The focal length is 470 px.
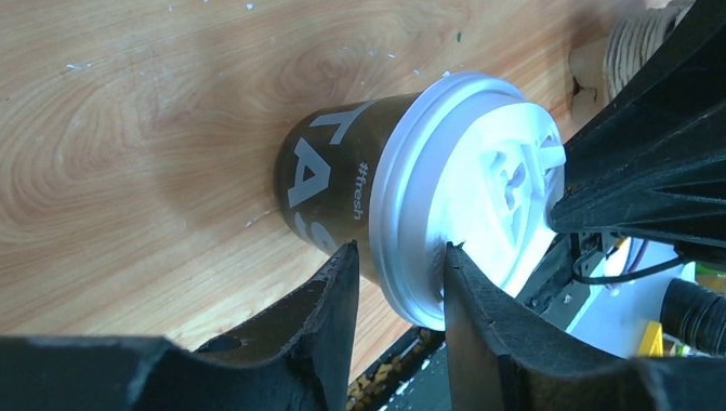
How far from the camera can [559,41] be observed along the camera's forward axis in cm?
36.2

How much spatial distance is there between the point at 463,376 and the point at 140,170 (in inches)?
5.68

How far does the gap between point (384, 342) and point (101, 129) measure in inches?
7.43

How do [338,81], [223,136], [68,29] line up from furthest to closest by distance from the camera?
[338,81] → [223,136] → [68,29]

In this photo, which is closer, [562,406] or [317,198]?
[562,406]

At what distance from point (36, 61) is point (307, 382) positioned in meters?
0.151

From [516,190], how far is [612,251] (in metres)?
0.403

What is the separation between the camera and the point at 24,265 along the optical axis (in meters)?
0.163

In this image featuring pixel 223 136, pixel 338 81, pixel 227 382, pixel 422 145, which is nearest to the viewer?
pixel 227 382

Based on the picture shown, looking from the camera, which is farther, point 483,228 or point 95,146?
point 95,146

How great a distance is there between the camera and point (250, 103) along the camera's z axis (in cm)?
20.4

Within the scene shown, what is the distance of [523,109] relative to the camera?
0.146 meters

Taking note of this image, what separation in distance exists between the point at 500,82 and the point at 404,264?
6.8 centimetres

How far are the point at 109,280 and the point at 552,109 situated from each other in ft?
1.083

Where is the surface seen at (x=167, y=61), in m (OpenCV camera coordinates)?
(-0.073, -0.054, 0.180)

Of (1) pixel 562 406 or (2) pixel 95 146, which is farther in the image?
(2) pixel 95 146

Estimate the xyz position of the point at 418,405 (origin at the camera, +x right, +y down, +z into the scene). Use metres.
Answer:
(0.038, 0.135, 0.316)

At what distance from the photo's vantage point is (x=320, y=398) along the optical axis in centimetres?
7.3

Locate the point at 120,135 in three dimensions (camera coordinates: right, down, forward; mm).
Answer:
(-86, -25, 175)

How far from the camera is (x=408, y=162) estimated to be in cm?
13.3

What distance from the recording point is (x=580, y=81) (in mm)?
377

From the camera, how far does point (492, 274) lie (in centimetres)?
15.5

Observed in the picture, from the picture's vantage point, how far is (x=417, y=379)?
311 millimetres
